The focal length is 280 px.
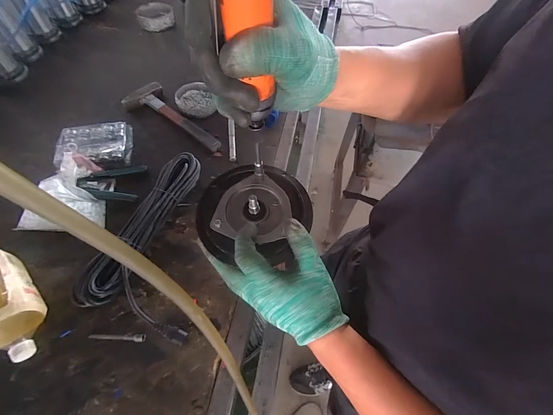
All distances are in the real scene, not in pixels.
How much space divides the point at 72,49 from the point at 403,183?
1239 mm

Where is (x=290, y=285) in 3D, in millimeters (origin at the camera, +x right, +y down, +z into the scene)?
(16, 84, 304)

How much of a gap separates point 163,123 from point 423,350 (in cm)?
81.2

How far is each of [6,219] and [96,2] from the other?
1037 millimetres

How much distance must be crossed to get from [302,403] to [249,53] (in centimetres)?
132.7

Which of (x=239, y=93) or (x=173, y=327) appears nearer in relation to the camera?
(x=239, y=93)

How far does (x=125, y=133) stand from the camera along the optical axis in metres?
0.765

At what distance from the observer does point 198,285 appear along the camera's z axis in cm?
56.5

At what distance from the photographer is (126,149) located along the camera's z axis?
735 mm

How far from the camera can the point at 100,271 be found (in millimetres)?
527

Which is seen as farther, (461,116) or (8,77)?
(8,77)

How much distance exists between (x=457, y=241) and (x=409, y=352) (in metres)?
0.108

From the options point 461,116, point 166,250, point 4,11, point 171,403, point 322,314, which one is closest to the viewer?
point 461,116

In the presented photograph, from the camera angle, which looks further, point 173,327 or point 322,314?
point 173,327

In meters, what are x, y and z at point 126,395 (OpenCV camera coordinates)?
(-0.244, 0.306, 0.465)

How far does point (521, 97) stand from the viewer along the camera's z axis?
17.3cm

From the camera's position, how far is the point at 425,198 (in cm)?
24.8

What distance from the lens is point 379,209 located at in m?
0.365

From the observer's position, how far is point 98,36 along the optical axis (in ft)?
3.609

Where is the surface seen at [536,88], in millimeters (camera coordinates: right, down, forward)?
(158, -72, 166)

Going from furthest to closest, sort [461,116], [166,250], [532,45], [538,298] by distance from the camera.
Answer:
[166,250], [461,116], [532,45], [538,298]

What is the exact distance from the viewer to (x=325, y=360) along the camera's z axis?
1.003ft

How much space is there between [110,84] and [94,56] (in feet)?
0.569
